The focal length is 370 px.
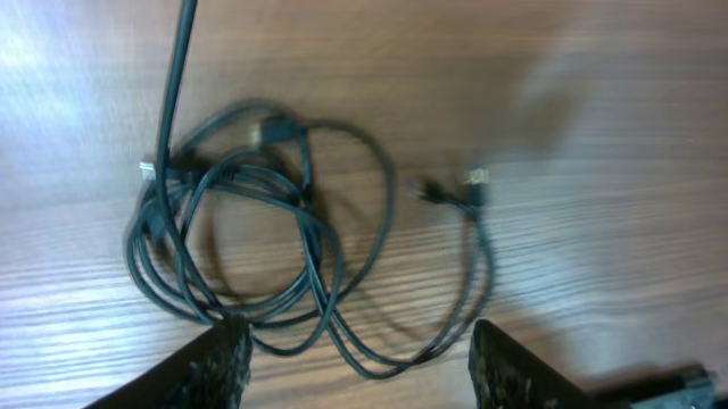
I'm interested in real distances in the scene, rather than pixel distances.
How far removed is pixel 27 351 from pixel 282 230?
0.191 m

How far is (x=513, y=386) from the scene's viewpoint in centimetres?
7.1

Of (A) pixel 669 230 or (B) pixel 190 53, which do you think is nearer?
(B) pixel 190 53

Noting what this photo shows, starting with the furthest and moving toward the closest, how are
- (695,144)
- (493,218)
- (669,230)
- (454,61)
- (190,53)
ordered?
(669,230) → (695,144) → (493,218) → (454,61) → (190,53)

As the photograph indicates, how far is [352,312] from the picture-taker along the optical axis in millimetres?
301

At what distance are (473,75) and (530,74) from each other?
0.157ft

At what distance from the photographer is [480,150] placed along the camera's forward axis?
0.942ft

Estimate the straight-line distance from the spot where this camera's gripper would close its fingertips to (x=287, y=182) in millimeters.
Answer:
175

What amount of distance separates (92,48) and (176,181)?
8.8cm

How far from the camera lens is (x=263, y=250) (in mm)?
269

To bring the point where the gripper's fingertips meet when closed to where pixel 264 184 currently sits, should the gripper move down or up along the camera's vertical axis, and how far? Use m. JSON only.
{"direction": "up", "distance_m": 0.048}

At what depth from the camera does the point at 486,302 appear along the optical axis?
33.0 cm

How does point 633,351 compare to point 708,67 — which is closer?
point 708,67

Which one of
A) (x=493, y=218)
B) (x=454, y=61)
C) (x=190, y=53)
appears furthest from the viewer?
(x=493, y=218)

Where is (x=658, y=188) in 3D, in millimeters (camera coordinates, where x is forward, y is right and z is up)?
(340, 274, 16)

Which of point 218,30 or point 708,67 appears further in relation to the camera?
point 708,67

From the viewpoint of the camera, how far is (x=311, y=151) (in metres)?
0.257

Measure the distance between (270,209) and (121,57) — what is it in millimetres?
127

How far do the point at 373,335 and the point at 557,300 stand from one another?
0.182m

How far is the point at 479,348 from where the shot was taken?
0.090 metres

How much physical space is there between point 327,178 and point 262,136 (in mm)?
53

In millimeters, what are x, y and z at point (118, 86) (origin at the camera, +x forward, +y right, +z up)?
(220, -148, 71)

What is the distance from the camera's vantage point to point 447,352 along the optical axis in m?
0.337

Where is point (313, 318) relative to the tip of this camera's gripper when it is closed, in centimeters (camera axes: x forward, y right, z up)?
(19.9, -4.0, -5.7)

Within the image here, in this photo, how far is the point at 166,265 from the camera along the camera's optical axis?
0.839ft

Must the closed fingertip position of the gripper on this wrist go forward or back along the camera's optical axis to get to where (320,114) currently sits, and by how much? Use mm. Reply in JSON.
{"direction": "forward", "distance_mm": 156}

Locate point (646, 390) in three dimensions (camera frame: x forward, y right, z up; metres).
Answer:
(0.409, 0.316, -0.208)
